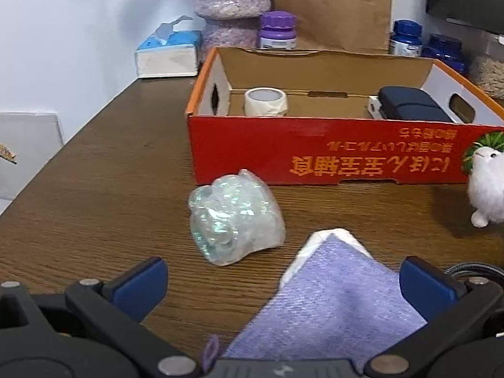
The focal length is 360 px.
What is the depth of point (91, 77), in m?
0.756
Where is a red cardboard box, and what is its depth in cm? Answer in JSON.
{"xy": [350, 157], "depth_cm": 31.9}
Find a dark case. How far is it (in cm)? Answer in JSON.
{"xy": [409, 103], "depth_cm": 38.4}
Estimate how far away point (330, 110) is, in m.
0.483
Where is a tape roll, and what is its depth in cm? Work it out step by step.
Location: (266, 102)
Endpoints: (244, 102), (287, 102)
Size in the image = 287 - 244 = 43 px
True size ≈ 5.3 cm
Distance from the camera = focal length × true size / size in the image = 360 × 5.3 / 43 = 44.4 cm
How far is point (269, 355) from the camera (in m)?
0.181
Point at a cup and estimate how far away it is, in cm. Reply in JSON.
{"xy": [236, 223], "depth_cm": 22.9}
